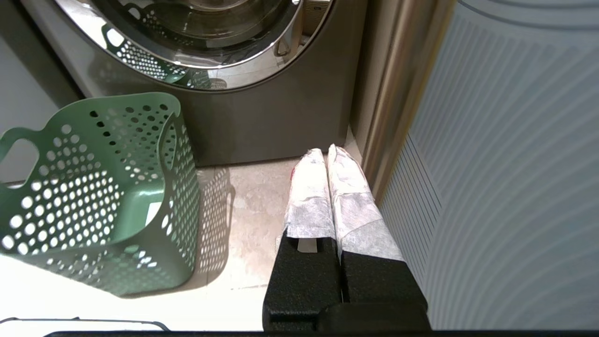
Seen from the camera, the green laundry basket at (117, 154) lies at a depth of seventy-nine centimetres.
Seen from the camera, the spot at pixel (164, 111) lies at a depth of seventy-three centimetres.
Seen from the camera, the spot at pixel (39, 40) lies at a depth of sixty-five centimetres.
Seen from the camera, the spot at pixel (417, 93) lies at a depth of thirty-nine centimetres.
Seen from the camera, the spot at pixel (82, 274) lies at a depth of fifty-five centimetres.
